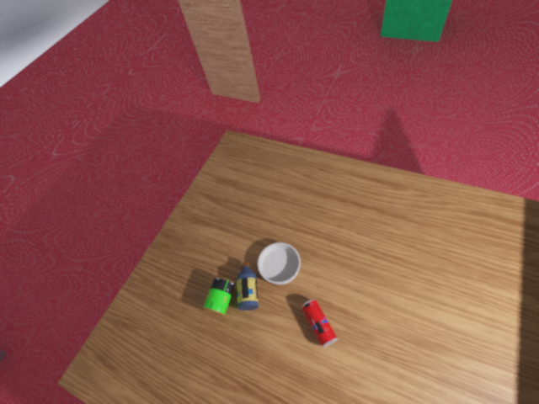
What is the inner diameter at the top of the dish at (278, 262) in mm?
139
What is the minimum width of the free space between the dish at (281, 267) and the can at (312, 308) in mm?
89
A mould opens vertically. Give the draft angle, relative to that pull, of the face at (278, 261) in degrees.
90
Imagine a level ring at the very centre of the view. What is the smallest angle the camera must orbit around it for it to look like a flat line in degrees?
57
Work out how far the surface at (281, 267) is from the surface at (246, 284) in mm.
147
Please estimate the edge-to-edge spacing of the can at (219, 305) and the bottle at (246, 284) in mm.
9
